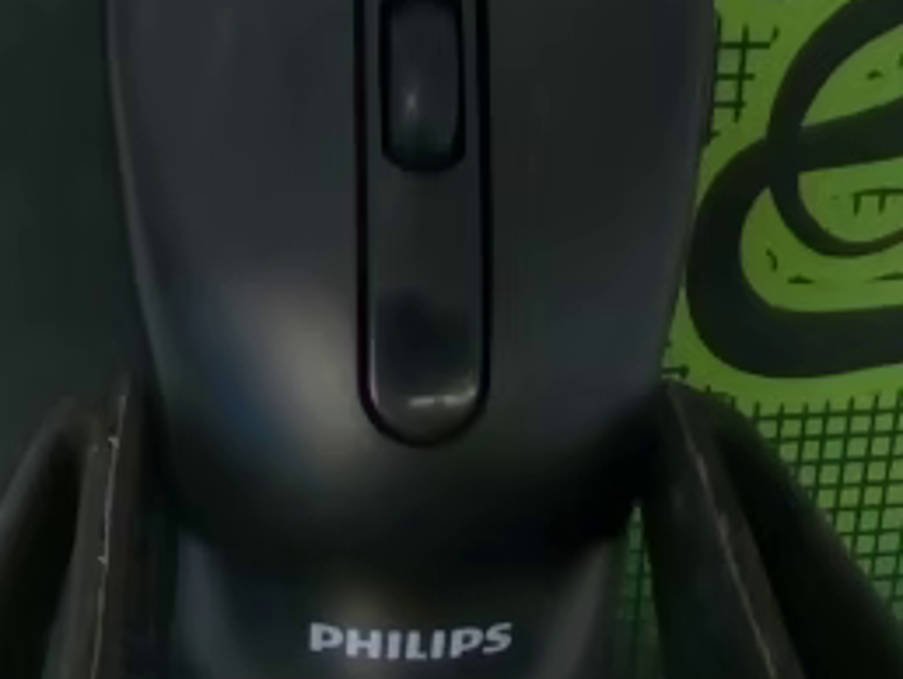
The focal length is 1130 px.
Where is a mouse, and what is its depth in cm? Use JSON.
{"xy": [411, 29], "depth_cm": 9.4}
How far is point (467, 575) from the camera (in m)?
0.111
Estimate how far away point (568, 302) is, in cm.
10.2
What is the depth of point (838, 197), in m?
0.143
